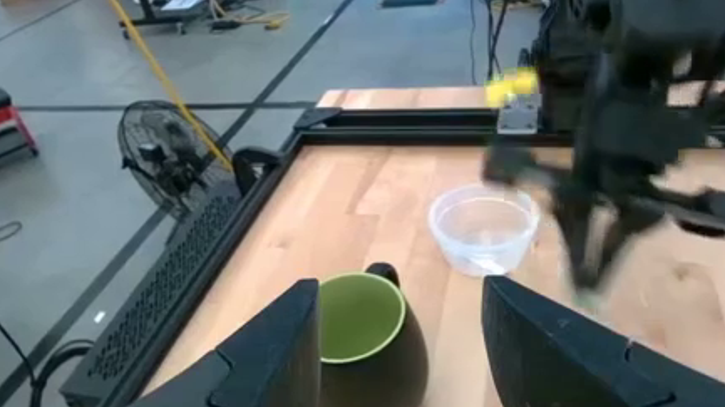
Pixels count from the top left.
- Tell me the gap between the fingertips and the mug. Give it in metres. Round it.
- Roughly 0.26 metres.
